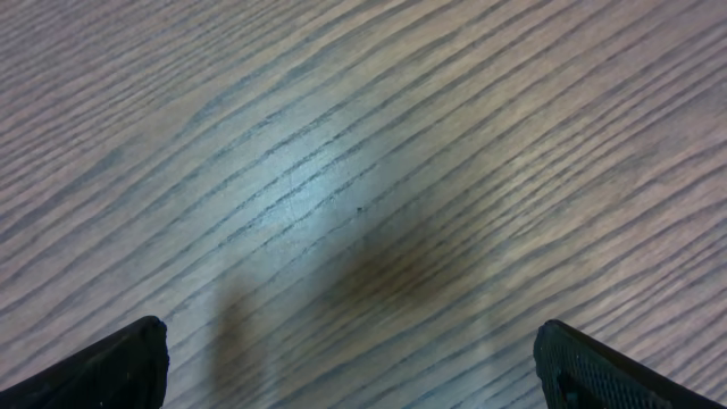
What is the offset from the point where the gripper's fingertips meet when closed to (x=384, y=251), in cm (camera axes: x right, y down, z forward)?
(1.0, -1.5, 5.4)

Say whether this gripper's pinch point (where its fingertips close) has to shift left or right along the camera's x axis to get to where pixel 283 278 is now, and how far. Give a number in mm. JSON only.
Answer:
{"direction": "left", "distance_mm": 30}

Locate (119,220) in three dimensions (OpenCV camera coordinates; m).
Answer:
(-0.097, 0.007, 0.148)

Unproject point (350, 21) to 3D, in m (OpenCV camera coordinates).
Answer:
(-0.004, -0.078, 0.157)

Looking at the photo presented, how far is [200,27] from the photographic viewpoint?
15.5 centimetres

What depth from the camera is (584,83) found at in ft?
0.513

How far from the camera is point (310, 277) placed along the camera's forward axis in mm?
147

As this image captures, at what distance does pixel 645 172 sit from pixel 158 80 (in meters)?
0.208

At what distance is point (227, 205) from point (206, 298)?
38 millimetres

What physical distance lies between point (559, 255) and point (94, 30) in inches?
8.48

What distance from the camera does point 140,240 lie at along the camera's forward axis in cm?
14.7

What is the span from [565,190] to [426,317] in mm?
78

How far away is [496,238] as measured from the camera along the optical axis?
0.150m

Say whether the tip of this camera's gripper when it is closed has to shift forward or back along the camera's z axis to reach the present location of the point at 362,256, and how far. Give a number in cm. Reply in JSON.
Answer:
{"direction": "forward", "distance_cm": 5.4}

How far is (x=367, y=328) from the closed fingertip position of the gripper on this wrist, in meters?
0.054

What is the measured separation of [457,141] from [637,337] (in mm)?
108

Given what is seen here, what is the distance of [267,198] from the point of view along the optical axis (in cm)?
15.0

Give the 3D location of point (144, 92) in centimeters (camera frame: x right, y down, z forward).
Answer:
(-9.0, -4.6, 15.2)

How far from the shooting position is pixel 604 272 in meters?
0.150

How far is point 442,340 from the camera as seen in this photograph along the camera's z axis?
0.480 ft

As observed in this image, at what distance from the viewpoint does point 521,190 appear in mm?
152
